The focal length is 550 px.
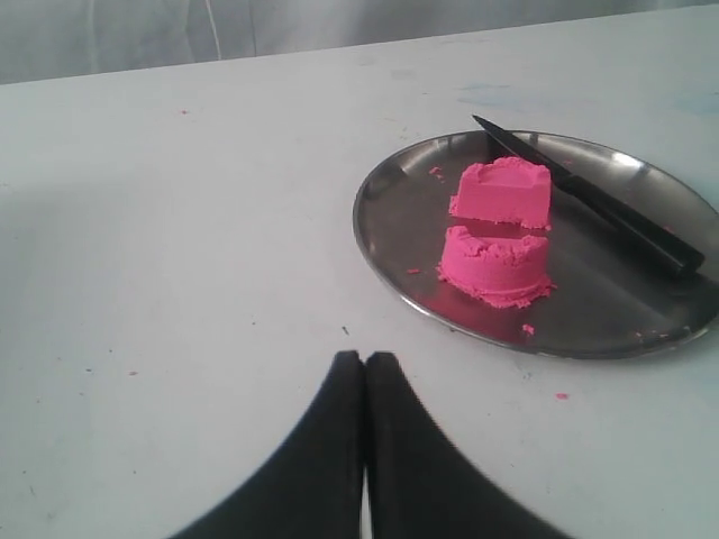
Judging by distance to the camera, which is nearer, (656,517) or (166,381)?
(656,517)

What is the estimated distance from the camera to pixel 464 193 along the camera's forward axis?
398 millimetres

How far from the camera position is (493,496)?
0.068m

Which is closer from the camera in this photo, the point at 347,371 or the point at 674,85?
the point at 347,371

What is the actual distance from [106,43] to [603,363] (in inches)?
28.20

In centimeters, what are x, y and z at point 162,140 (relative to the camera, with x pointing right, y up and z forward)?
(-18.3, 9.7, 51.9)

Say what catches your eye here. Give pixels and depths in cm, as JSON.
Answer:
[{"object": "pink dough", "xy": [502, 193], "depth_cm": 39.2}, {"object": "plate", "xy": [394, 231], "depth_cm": 39.8}, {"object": "black knife", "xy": [594, 206], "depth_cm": 41.0}]

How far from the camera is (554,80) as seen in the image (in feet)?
2.053

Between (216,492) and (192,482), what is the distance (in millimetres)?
12

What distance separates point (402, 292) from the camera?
0.334 meters

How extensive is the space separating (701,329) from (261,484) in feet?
1.055

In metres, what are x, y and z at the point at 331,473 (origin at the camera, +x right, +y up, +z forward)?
(-0.003, -0.030, 0.073)

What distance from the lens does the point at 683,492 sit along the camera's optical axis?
24.6cm

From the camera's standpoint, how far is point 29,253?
0.387 metres

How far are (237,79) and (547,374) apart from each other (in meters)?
0.495

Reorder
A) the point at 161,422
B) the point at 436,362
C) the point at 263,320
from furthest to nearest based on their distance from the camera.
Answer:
the point at 263,320 > the point at 436,362 > the point at 161,422

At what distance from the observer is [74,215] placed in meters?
0.423

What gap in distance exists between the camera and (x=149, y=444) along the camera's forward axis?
10.58 inches
